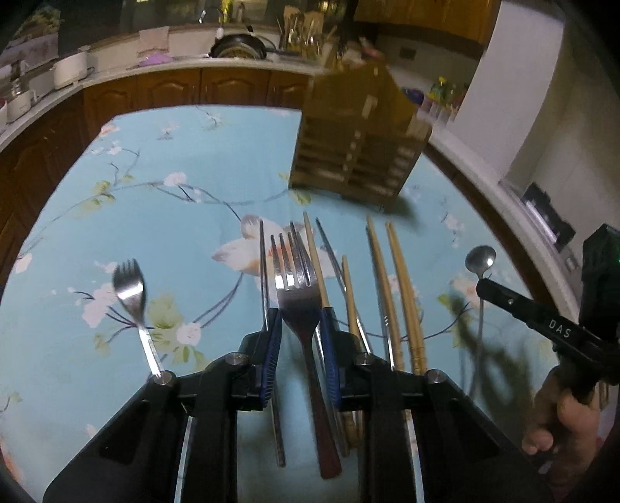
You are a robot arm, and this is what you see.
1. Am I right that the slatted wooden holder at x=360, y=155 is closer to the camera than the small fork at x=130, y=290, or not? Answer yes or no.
No.
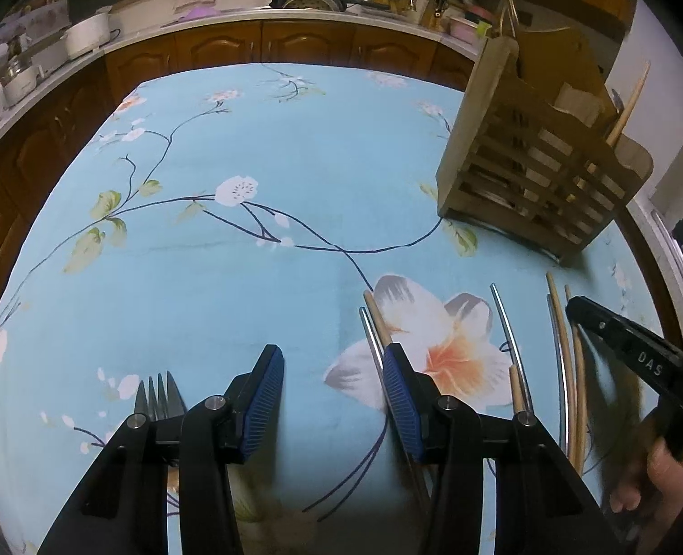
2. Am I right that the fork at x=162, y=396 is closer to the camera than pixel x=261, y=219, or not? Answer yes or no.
Yes.
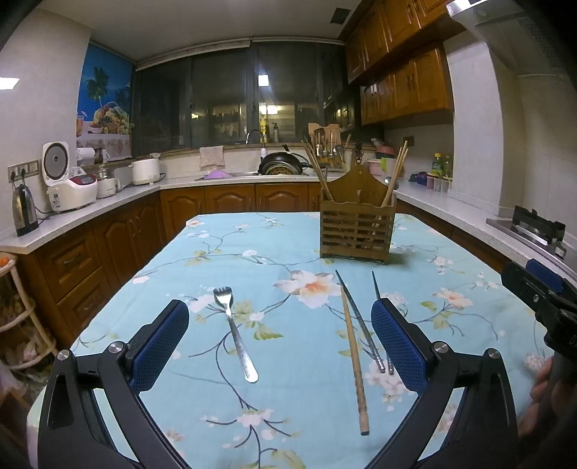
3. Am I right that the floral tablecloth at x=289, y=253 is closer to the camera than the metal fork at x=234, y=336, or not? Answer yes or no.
No.
